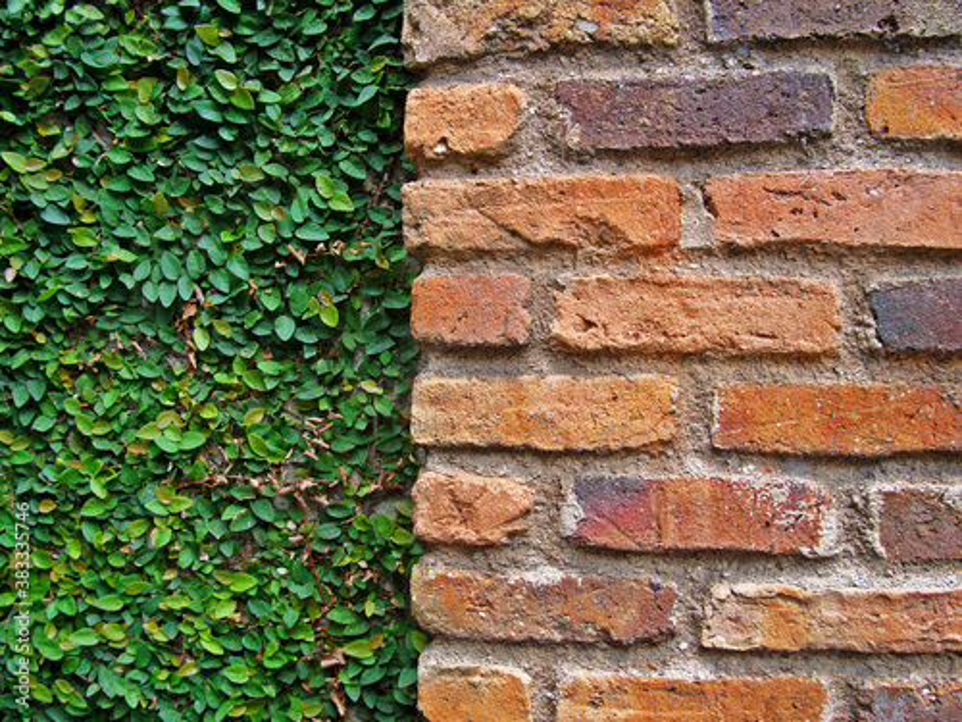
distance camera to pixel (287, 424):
80 centimetres
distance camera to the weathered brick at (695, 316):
64 centimetres
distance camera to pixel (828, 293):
64 centimetres
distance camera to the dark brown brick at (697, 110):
64 centimetres
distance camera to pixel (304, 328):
79 centimetres
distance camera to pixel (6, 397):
83 centimetres
